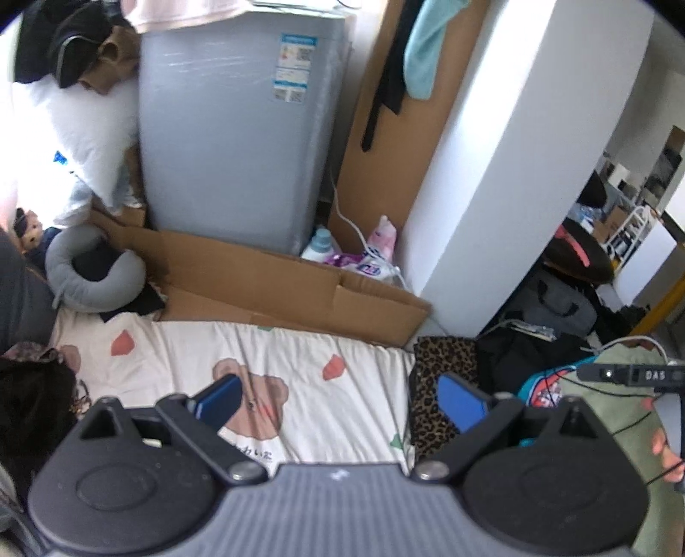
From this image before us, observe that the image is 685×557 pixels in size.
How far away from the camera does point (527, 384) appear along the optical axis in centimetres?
68.0

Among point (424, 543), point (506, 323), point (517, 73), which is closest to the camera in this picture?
point (424, 543)

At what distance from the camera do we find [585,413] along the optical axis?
0.239 ft

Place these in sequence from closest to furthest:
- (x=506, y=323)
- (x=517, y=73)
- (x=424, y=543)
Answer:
1. (x=424, y=543)
2. (x=517, y=73)
3. (x=506, y=323)

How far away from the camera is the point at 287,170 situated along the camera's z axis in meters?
0.666

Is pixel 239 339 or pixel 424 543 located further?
pixel 239 339

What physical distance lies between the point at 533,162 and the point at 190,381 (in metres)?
0.880

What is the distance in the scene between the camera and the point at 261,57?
0.474 meters

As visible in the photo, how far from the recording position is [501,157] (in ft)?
1.715

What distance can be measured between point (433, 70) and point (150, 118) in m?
0.682

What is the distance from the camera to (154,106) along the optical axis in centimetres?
52.1

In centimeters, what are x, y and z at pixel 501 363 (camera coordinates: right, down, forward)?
(48.6, 17.7, 85.0)

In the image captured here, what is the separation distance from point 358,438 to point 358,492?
68.1 centimetres

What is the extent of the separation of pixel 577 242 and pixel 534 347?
1.266ft

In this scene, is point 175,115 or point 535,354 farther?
point 535,354

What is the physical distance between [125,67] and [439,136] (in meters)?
0.816

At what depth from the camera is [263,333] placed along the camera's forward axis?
2.652 ft

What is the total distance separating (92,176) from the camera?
551 mm

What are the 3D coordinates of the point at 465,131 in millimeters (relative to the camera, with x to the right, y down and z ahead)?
(300, -399, 628)

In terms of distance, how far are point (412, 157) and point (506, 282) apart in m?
0.429

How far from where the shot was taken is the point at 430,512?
0.047 meters

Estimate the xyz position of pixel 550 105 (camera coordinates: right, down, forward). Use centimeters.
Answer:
(39.2, -36.3, 40.7)

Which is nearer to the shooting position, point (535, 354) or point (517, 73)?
point (517, 73)
